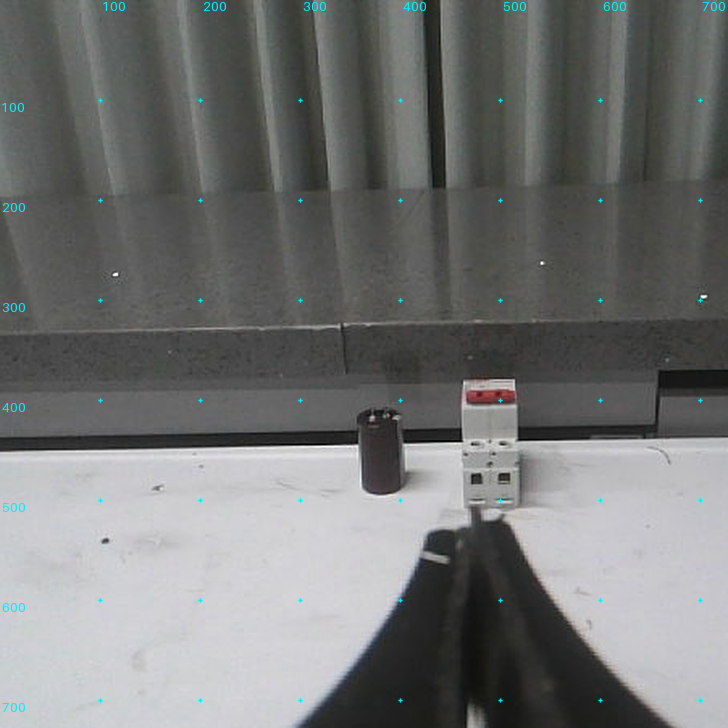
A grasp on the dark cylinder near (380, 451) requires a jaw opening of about 29 mm.
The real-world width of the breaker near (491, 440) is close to 35 mm.
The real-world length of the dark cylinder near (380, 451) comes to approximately 58 mm.
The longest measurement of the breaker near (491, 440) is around 82 mm.
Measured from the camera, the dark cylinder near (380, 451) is 523 mm away.
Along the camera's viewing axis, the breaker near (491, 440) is 507 mm out.
